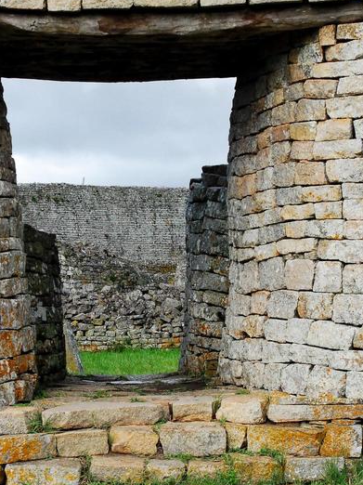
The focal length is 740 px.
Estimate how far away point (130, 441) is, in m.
5.25
